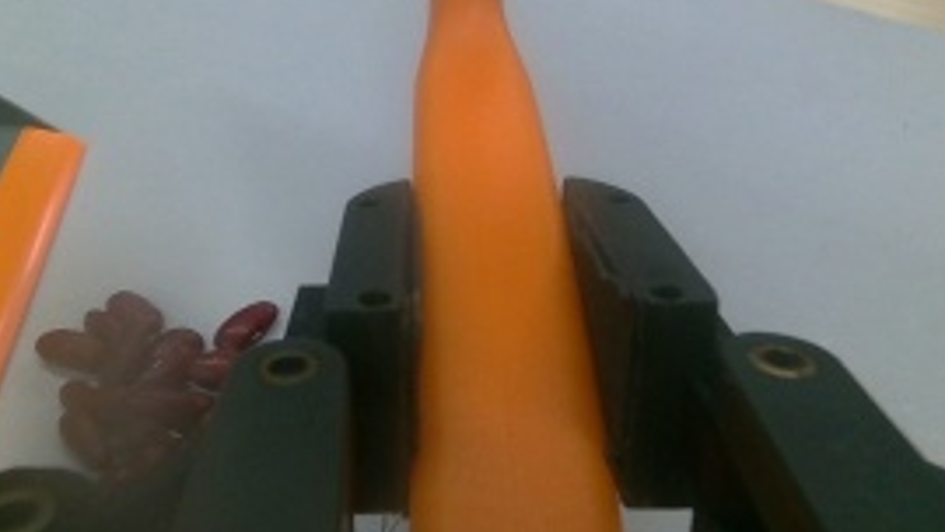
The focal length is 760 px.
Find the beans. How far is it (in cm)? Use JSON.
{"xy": [141, 365], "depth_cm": 16.4}
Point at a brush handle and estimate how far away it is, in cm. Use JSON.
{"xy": [484, 306], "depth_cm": 8.8}
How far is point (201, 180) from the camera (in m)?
0.213
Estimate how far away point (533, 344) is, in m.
0.084
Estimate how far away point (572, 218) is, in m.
0.100
